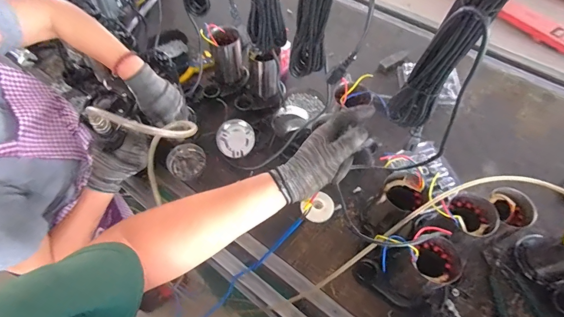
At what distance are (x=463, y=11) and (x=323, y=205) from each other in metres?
0.536

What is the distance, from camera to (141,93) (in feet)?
2.162

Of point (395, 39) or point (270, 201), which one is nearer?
point (270, 201)

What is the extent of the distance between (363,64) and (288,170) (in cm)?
86.5

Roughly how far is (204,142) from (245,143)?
0.122 meters

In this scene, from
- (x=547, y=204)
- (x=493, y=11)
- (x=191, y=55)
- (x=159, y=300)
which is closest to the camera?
(x=493, y=11)

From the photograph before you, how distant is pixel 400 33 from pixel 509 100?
0.386 m

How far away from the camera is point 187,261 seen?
17.55 inches

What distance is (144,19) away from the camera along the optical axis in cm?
115.9

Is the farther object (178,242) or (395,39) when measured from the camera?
(395,39)

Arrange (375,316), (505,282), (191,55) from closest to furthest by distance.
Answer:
(375,316), (505,282), (191,55)

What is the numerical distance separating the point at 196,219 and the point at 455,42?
0.407 meters

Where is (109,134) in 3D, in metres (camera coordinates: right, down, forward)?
(-0.281, -0.039, 0.522)

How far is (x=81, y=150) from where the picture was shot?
0.636 m

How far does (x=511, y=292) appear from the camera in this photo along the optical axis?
31.30 inches

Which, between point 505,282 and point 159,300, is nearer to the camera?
point 505,282

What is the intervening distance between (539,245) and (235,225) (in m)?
0.704

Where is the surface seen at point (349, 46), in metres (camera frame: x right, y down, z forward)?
(0.220, -0.375, 1.181)

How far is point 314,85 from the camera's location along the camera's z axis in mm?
1027

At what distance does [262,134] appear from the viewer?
94.5 cm

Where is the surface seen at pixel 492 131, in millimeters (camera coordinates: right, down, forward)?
(590, -73, 1030)

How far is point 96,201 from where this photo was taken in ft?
1.979

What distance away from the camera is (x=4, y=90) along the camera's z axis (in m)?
0.544
